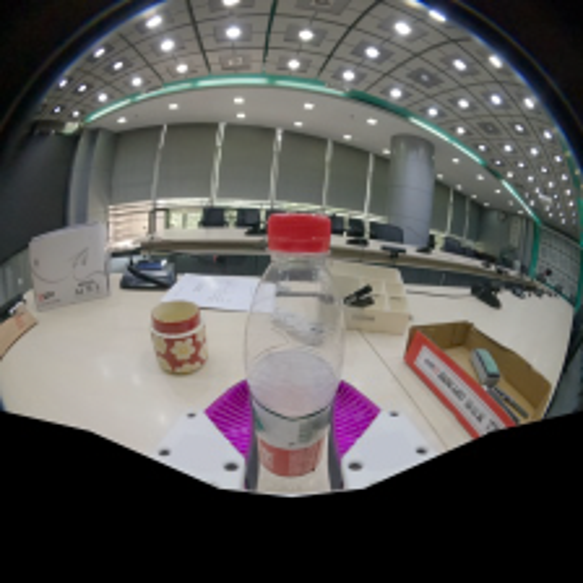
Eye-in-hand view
<question>How far away from the viewer does the cup at (178, 337) sit? [feet]</question>
<answer>0.9</answer>
<question>Depth estimate for the spot at (316, 131), please. [feet]</question>
<answer>13.9</answer>
<question>Which one is less deep in the scene, the spot at (123, 396) or the spot at (357, 131)?</question>
<answer>spot at (123, 396)</answer>
<question>Distance of the spot at (381, 324) from the lens? [feet]</question>
<answer>1.6</answer>
<question>Depth-wise, the spot at (316, 139) or the spot at (448, 180): which comes first?</question>
<answer>spot at (316, 139)</answer>
